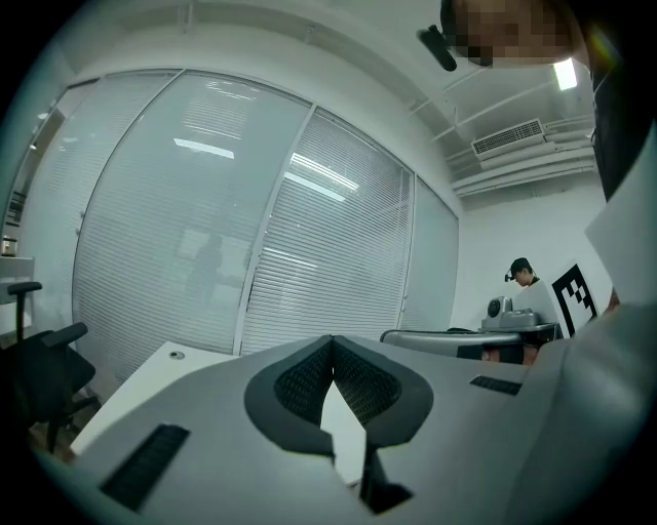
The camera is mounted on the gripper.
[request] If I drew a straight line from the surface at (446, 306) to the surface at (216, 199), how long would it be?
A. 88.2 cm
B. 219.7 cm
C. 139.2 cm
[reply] B. 219.7 cm
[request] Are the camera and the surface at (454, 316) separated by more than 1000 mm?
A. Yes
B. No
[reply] A. Yes
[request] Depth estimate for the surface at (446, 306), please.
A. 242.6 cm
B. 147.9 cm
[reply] B. 147.9 cm
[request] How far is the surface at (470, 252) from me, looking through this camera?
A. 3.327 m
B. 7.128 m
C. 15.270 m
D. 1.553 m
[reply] D. 1.553 m
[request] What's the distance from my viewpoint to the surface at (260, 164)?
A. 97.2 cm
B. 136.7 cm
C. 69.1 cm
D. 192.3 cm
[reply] C. 69.1 cm
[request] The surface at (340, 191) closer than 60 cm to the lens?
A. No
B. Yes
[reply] A. No
